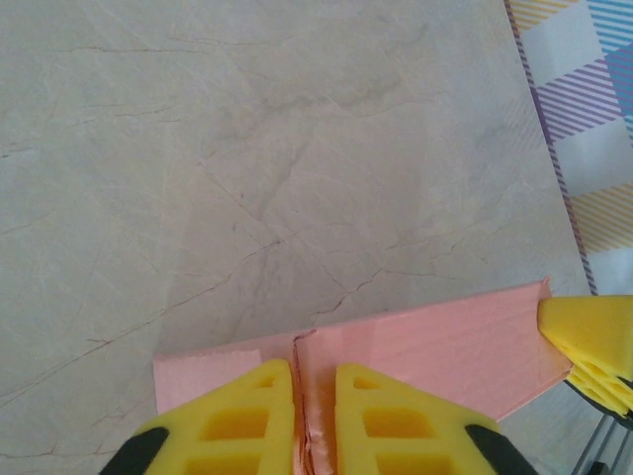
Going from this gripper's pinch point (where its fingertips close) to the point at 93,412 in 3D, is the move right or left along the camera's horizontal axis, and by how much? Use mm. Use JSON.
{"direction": "left", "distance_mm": 83}

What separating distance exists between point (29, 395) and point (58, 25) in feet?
0.493

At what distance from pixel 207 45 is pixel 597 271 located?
0.611m

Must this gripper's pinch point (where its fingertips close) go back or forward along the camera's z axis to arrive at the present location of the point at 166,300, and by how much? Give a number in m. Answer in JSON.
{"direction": "forward", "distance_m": 0.078}

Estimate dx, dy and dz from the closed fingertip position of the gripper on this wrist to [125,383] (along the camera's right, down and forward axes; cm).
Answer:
(-7.5, 2.2, 6.1)

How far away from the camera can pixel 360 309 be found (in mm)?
242

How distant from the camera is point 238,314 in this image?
0.191 meters

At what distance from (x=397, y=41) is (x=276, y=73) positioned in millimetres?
154

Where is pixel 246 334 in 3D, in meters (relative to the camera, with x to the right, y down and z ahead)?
(-0.031, 0.047, 0.191)

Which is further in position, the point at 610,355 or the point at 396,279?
the point at 396,279

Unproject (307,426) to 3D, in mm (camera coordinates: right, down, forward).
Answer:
(-1, 41, 85)

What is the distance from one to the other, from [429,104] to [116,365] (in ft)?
1.048

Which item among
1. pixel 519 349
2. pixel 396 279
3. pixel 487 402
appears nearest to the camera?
pixel 487 402

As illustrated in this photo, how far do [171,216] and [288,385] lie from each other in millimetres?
124

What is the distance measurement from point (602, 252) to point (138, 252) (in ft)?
2.064

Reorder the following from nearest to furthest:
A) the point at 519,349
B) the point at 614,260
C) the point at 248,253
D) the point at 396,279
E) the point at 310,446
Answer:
the point at 310,446, the point at 519,349, the point at 248,253, the point at 396,279, the point at 614,260

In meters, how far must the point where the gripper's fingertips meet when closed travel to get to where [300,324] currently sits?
0.120

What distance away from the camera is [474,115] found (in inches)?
15.84

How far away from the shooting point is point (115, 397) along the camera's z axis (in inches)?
5.92

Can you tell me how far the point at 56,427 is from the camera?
0.137 m

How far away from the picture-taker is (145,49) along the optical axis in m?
0.189

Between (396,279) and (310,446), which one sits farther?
(396,279)

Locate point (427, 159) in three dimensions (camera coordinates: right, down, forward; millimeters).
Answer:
(99, -67, 327)

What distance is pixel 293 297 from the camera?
0.213 meters

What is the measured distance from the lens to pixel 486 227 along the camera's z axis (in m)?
0.368

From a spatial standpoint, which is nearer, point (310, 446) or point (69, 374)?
point (310, 446)

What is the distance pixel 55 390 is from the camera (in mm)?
139
